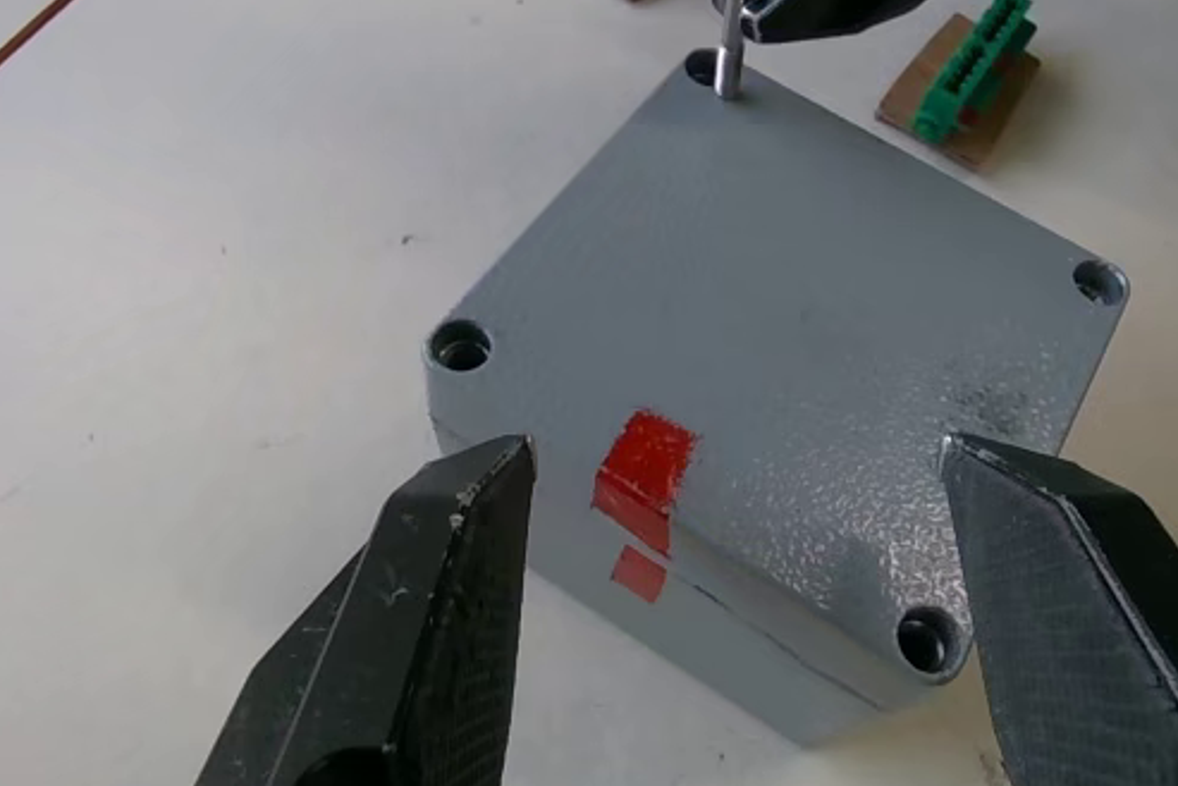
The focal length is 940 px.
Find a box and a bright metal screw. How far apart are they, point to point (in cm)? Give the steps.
Box: at (720, 619), depth ≈ 12.8 cm
Bright metal screw: at (732, 32), depth ≈ 14.1 cm
Offset across the image ≈ 8.5 cm
Depth offset = 14.1 - 12.8 = 1.3 cm
Total distance = √(offset across the image² + depth offset²) = √(8.5² + 1.3²) = 8.6 cm
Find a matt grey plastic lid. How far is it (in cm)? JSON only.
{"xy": [815, 357], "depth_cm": 12.4}
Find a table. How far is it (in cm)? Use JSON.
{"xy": [149, 249], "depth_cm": 18.6}
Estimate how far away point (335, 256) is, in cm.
19.0
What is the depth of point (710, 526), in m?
0.11
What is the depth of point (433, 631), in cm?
6.4
